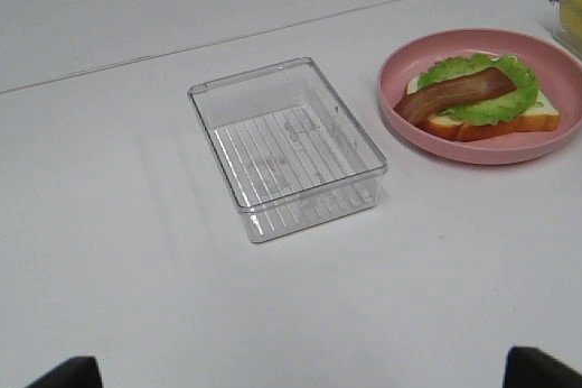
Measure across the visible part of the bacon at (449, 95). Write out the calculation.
Actual size ≈ 11.5 cm
Opposite edges: (398, 114), (506, 76)
Apparent size = √((506 − 398)² + (114 − 76)²) = 114 px
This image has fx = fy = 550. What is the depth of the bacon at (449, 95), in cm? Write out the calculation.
Depth = focal length × actual size / apparent size = 550 × 11.5 / 114 = 55.5 cm
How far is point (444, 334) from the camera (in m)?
0.41
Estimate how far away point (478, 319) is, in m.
0.41
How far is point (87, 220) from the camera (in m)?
0.50
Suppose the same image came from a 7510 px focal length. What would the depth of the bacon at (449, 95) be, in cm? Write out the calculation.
Depth = focal length × actual size / apparent size = 7510 × 11.5 / 114 = 757.6 cm
